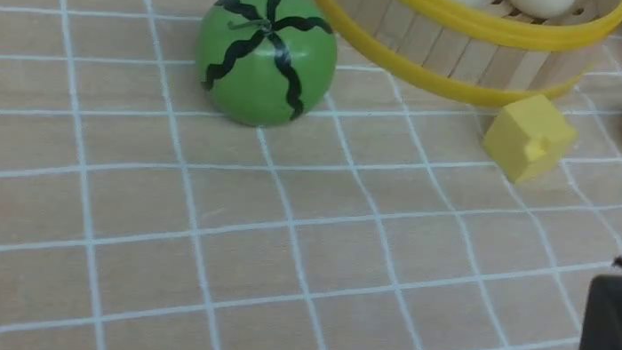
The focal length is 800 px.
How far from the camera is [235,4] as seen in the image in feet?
1.336

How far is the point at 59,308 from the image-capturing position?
13.89 inches

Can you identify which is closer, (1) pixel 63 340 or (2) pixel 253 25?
(1) pixel 63 340

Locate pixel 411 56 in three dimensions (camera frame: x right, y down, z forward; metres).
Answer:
(0.063, -0.074, 0.498)

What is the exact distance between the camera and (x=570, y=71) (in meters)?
0.520

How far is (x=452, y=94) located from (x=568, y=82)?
8.6cm

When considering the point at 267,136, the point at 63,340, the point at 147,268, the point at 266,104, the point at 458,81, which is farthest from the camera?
the point at 458,81

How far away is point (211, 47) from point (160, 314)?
13.7 centimetres

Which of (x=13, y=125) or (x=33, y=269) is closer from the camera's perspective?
(x=33, y=269)

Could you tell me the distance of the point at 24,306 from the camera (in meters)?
0.349

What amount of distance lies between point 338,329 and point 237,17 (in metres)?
0.162

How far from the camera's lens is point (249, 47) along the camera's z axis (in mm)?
399

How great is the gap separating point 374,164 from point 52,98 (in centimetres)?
18.0

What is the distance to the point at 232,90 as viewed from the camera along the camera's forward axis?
16.29 inches

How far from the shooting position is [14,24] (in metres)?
0.449

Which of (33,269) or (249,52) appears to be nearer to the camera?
(33,269)

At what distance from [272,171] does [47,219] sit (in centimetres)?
12.0

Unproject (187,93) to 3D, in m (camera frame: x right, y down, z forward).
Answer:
(-0.070, -0.046, 0.455)

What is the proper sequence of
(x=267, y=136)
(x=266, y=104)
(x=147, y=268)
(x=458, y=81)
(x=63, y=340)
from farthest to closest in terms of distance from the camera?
(x=458, y=81), (x=267, y=136), (x=266, y=104), (x=147, y=268), (x=63, y=340)

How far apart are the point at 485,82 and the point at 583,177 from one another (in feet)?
0.289

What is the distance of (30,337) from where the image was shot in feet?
1.120

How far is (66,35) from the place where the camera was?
1.493 ft

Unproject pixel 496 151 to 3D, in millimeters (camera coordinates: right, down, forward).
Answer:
(113, -14, 487)
